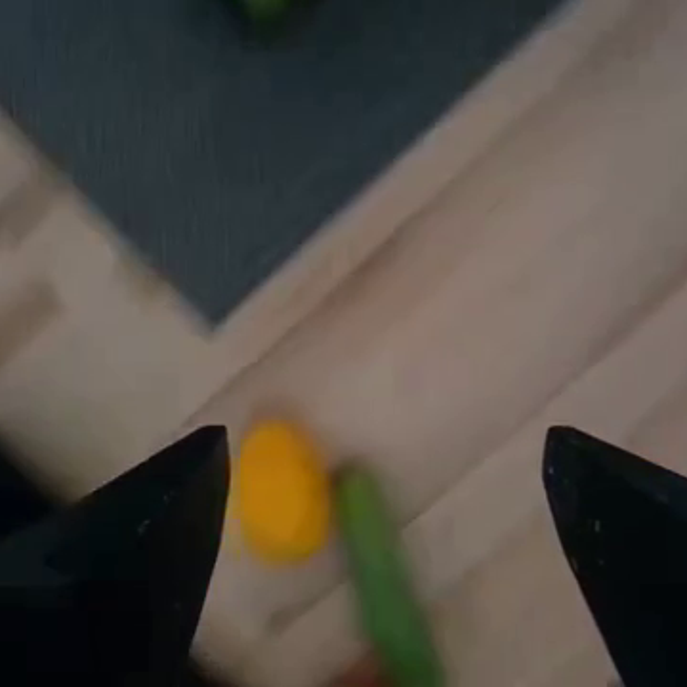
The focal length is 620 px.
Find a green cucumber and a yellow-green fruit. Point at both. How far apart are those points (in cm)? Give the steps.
Green cucumber: pixel (390, 611), depth ≈ 35.2 cm
Yellow-green fruit: pixel (283, 502), depth ≈ 31.9 cm
Gap across the image ≈ 9.1 cm
Depth gap = 35.2 − 31.9 = 3.3 cm
Total distance = √(gap across the image² + depth gap²) = √(9.1² + 3.3²) = 9.7 cm
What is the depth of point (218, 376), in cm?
35.7
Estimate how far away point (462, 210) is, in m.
0.349
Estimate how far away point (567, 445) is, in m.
0.098
